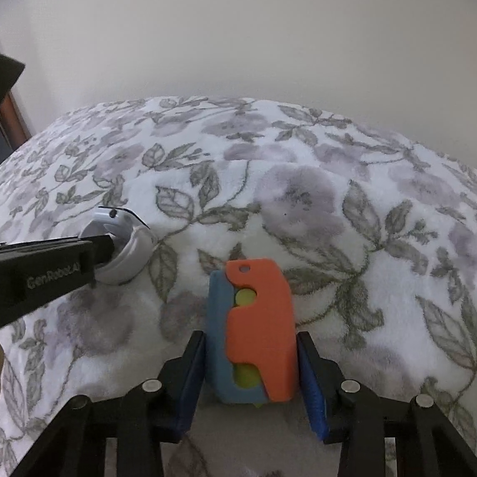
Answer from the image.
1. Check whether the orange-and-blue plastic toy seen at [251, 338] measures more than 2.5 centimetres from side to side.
Yes
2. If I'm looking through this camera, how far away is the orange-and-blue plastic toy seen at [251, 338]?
10.7 centimetres
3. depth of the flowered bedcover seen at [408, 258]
14.8 centimetres
